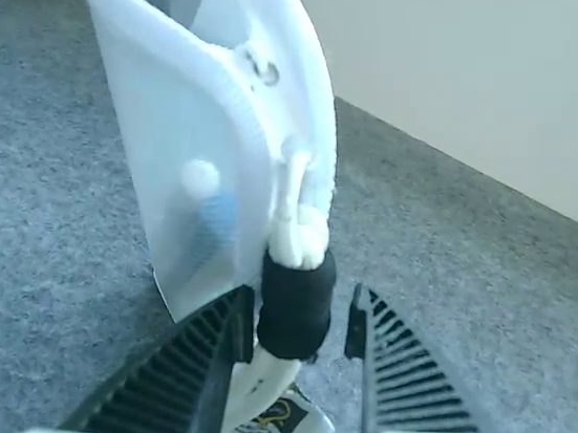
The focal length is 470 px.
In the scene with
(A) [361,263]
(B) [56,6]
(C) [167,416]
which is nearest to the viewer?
(C) [167,416]

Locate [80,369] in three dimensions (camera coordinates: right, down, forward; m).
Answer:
(-0.105, 0.077, 0.240)

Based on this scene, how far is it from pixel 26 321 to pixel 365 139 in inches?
12.83

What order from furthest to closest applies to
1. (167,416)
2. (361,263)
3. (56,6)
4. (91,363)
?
(56,6)
(361,263)
(91,363)
(167,416)

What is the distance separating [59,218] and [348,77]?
33.7cm

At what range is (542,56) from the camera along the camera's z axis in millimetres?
413

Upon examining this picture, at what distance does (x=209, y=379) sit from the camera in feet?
0.317

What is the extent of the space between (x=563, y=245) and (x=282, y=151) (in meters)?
0.396

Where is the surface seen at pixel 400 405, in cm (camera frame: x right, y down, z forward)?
(2.0, 3.4, 8.7)

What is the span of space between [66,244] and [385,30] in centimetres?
35.7

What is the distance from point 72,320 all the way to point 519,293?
0.315 meters

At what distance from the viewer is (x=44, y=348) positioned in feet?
0.796

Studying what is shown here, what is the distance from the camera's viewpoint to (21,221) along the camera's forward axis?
28.9cm

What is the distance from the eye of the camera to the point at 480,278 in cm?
36.8

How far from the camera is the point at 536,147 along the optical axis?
457mm

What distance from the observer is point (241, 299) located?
0.394 feet

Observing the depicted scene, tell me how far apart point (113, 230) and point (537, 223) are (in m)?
0.371

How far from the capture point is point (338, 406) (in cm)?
26.3

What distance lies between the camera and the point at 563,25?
1.292 feet

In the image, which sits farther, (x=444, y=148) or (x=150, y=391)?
(x=444, y=148)

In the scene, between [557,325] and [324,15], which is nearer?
[557,325]

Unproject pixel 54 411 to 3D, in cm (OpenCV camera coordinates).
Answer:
(-11.0, 9.1, 22.4)

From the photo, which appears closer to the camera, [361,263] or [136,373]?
[136,373]
